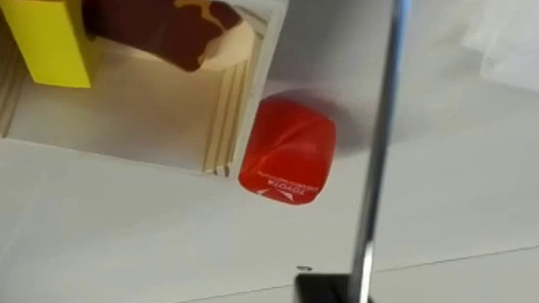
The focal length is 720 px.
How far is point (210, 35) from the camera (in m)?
0.33
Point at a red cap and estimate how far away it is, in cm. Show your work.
Location: (286, 165)
Opposite edges: (276, 200), (303, 106)
Size in pixels = √((303 - 276)² + (200 - 106)²) = 98 px
Actual size ≈ 5.1 cm
Depth = focal length · actual size / size in pixels = 720 · 5.1 / 98 = 37.5 cm
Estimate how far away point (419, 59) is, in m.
0.34
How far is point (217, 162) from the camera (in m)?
0.34
